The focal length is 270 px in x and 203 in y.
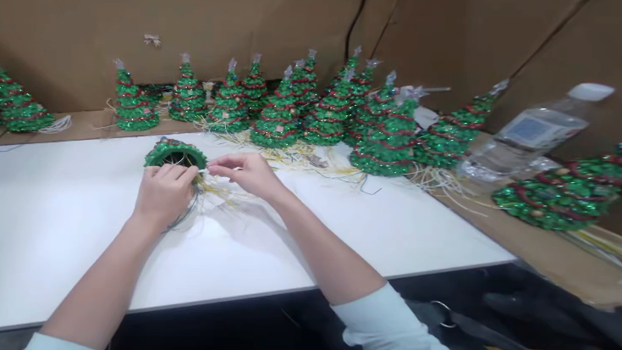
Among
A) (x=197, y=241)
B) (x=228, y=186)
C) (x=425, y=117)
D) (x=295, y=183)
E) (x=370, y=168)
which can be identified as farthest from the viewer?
(x=425, y=117)

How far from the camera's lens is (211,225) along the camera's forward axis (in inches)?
14.39

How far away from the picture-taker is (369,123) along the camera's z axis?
1.957ft

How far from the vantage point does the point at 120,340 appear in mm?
319

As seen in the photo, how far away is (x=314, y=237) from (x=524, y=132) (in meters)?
0.420

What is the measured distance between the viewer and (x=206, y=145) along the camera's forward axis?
0.537m

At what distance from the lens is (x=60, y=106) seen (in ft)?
1.627

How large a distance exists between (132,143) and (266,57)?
0.451 meters

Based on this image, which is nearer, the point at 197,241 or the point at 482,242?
the point at 197,241

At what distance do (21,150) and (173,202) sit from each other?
1.423ft

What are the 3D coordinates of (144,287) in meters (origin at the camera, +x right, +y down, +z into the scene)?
(-0.179, 0.168, 0.266)

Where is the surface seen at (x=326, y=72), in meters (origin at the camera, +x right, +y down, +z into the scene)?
(0.040, -0.387, 0.794)

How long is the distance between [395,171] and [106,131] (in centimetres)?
60.0

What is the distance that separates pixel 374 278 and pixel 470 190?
0.329 meters

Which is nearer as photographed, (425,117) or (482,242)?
(482,242)

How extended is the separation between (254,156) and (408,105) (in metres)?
0.279

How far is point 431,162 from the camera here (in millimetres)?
603

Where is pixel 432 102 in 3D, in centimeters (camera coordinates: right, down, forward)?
(24.8, -21.7, 70.8)

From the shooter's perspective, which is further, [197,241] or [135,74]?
[135,74]

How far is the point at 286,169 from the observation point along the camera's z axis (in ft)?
1.711

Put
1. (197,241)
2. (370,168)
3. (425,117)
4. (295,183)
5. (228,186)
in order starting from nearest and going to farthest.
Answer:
(197,241) → (228,186) → (295,183) → (370,168) → (425,117)

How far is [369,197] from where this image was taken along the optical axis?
0.497m

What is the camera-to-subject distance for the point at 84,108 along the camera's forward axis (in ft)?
1.726
